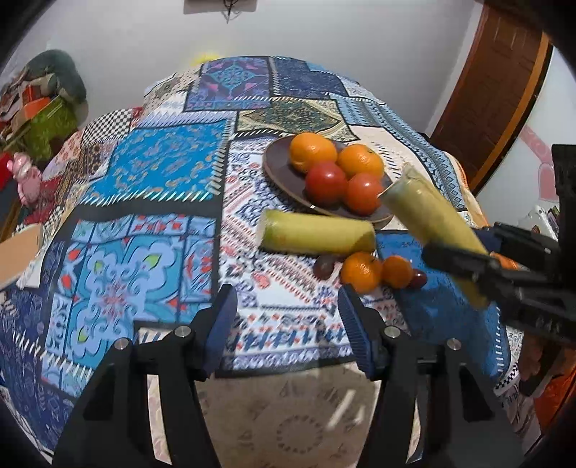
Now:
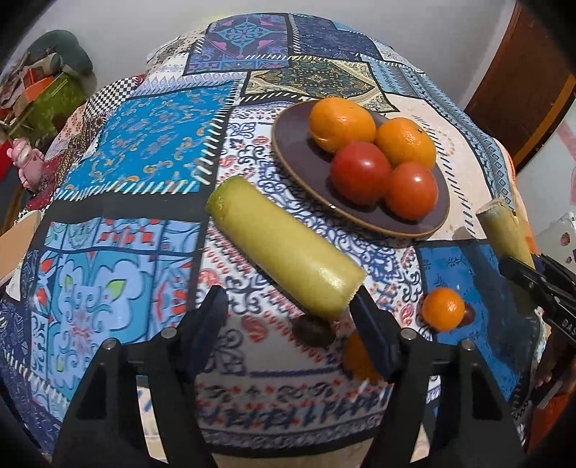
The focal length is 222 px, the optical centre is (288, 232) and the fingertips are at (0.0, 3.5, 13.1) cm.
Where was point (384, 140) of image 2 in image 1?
[343, 160]
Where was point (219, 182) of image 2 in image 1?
[226, 193]
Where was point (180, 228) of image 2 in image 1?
[201, 220]
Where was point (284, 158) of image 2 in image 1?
[274, 177]
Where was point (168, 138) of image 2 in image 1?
[183, 162]
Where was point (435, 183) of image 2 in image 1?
[381, 186]
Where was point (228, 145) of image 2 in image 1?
[230, 169]
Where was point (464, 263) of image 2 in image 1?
[416, 245]
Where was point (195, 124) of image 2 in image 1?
[203, 152]
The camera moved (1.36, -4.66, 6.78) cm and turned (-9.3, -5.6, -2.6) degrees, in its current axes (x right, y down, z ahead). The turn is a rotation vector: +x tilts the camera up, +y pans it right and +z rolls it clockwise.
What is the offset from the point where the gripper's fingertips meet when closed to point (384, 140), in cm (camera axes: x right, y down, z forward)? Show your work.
Match in image 1: (343, 160)
Lens distortion: too large to triangulate
Depth: about 17.9 cm
Right of the camera: about 8.8 cm
Down from the camera: about -8.6 cm
Offset = (right, down, depth) - fingertips = (8.8, -8.6, 17.9) - (0.0, 3.5, 13.1) = (8.8, -12.1, 4.8) cm
If I closed now, would that point be between the fingertips? no
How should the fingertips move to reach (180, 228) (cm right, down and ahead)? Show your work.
Match in image 1: (201, 220)
Lens distortion: small
Corrected for the turn = (201, 220) rotated by (9.3, 5.6, 2.6) degrees = (225, 181)
Disparity in y = 181 - 228 = -47 px
Pixels from centre = 181 - 232 = -51 px
Depth = (focal length * move down - pixels from centre * move ahead) / disparity = (222 * (-4.66) - (-51) * 6.78) / (-47) = (-1034.52 - (-345.78)) / (-47) = -688.74 / (-47) = 14.7 cm
Right of the camera: about -7.9 cm
Down from the camera: about -0.3 cm
Offset = (right, down, depth) - fingertips = (-7.9, -0.3, 14.7) - (0.0, 3.5, 13.1) = (-7.9, -3.8, 1.6) cm
If I closed now, would that point be between the fingertips? no
